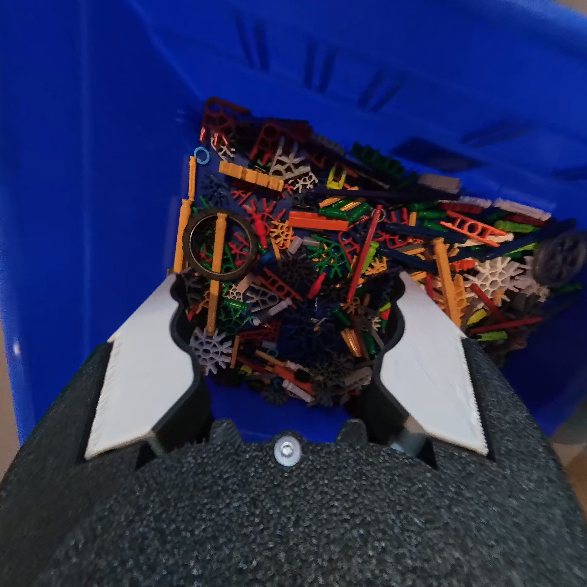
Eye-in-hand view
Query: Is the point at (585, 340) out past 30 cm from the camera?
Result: No.
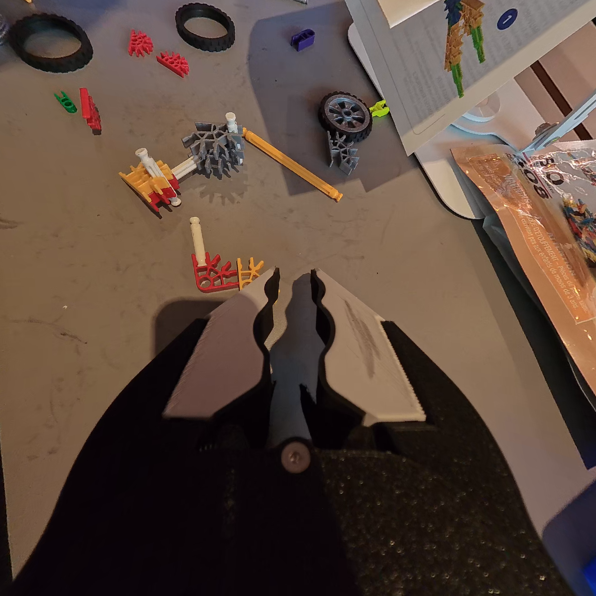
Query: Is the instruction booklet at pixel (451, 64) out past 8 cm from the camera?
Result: Yes.
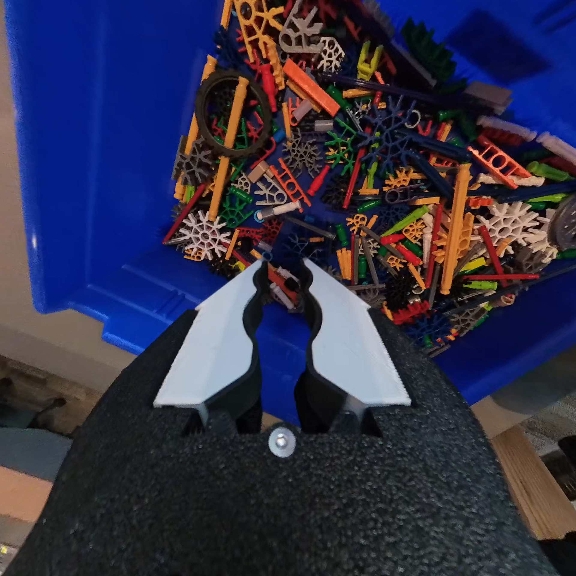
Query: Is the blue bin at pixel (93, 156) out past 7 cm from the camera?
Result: Yes.
